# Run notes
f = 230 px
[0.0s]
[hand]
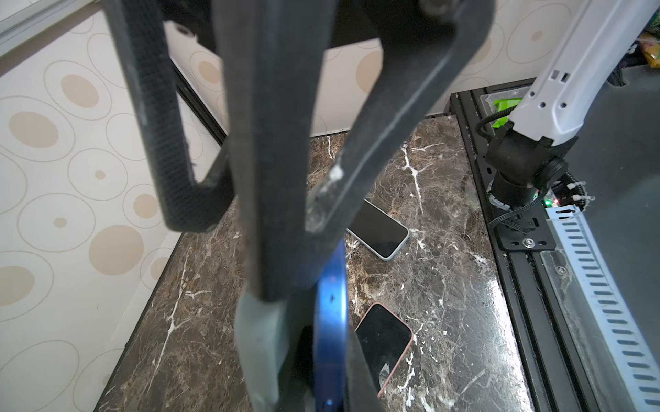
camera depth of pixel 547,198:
39.5 cm.
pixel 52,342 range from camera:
42.0 cm.
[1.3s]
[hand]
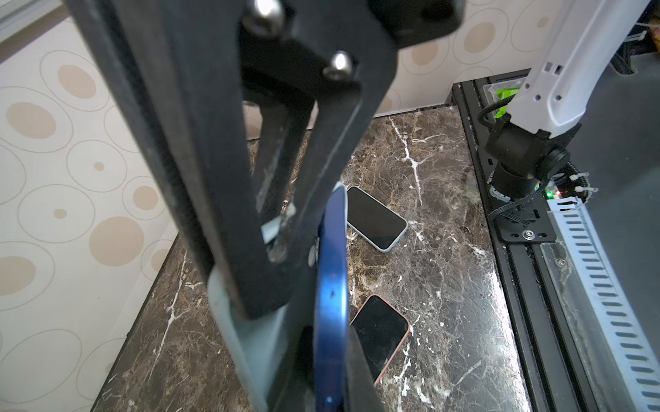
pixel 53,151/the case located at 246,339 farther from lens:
Pixel 53,151.
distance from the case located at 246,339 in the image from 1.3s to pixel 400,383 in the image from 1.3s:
34.2 cm.
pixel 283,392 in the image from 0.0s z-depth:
6.2 cm.
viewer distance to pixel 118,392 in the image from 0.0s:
44.2 cm.
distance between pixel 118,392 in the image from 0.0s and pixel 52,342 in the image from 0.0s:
14.5 cm.
